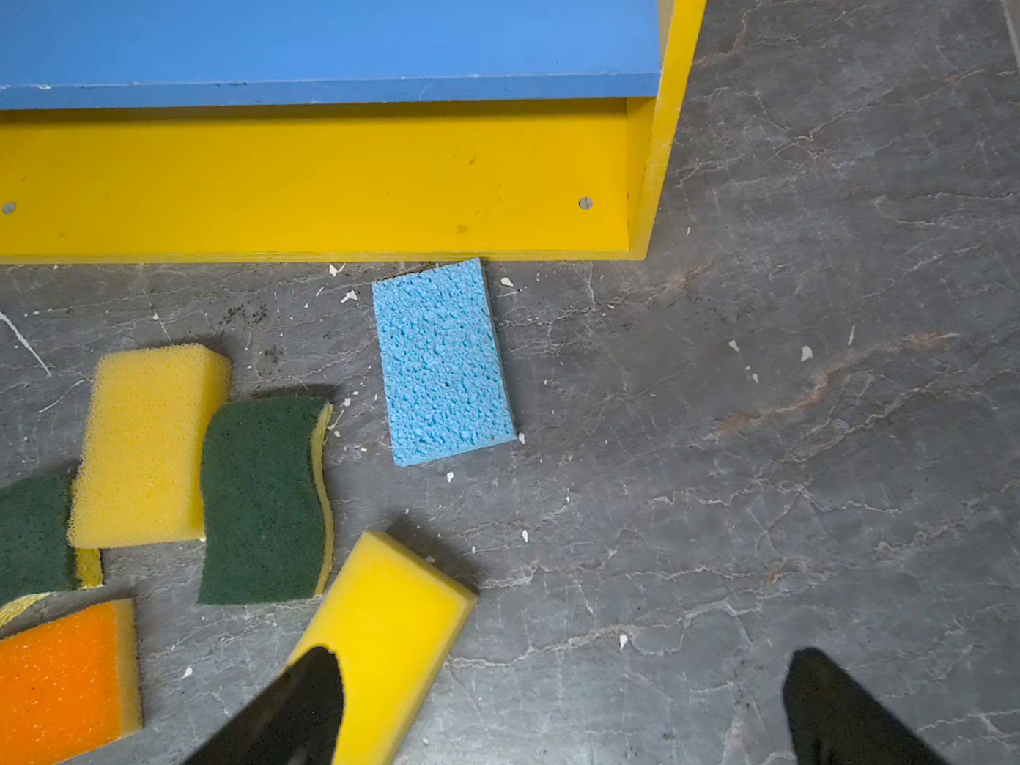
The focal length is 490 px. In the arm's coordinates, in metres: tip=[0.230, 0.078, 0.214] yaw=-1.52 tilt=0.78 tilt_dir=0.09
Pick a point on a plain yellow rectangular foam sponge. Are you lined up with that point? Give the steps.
Plain yellow rectangular foam sponge: at (393, 612)
Where the gripper would land if it went straight down: (570, 593)
Offset right in the picture ≈ -0.094 m
Offset up in the picture ≈ -0.007 m
Picture right, in the arm's axes = (cos(yaw), sin(yaw)) = (cos(-1.52), sin(-1.52)) = (0.051, -0.999)
Picture up, in the arm's axes = (-sin(yaw), cos(yaw)) = (0.999, 0.051)
Move = offset right × picture right + offset up × picture up = -0.094 × (0.051, -0.999) + (-0.007) × (0.999, 0.051) = (-0.012, 0.094) m
New position = tip + move = (0.230, 0.078) + (-0.012, 0.094) = (0.218, 0.172) m
Distance to move = √((-0.012)² + 0.094²) = 0.095 m
Lined up (within 0.02 m)? 0.095 ≥ 0.02, so no
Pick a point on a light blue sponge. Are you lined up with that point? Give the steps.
Light blue sponge: at (446, 395)
Where the gripper would land if it went straight down: (570, 593)
Offset right in the picture ≈ -0.077 m
Offset up in the picture ≈ 0.111 m
Picture right, in the arm's axes = (cos(yaw), sin(yaw)) = (cos(-1.52), sin(-1.52)) = (0.051, -0.999)
Picture up, in the arm's axes = (-sin(yaw), cos(yaw)) = (0.999, 0.051)
Move = offset right × picture right + offset up × picture up = -0.077 × (0.051, -0.999) + 0.111 × (0.999, 0.051) = (0.107, 0.083) m
New position = tip + move = (0.230, 0.078) + (0.107, 0.083) = (0.337, 0.161) m
Distance to move = √(0.107² + 0.083²) = 0.135 m
Lined up (within 0.02 m)? 0.135 ≥ 0.02, so no
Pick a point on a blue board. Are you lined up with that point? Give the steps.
Blue board: at (31, 28)
Where the gripper would land if it went straight down: (570, 593)
Offset right in the picture ≈ -0.248 m
Offset up in the picture ≈ 0.241 m
Picture right, in the arm's axes = (cos(yaw), sin(yaw)) = (cos(-1.52), sin(-1.52)) = (0.051, -0.999)
Picture up, in the arm's axes = (-sin(yaw), cos(yaw)) = (0.999, 0.051)
Move = offset right × picture right + offset up × picture up = -0.248 × (0.051, -0.999) + 0.241 × (0.999, 0.051) = (0.228, 0.260) m
New position = tip + move = (0.230, 0.078) + (0.228, 0.260) = (0.458, 0.338) m
Distance to move = √(0.228² + 0.260²) = 0.346 m
Lined up (within 0.02 m)? 0.346 ≥ 0.02, so no
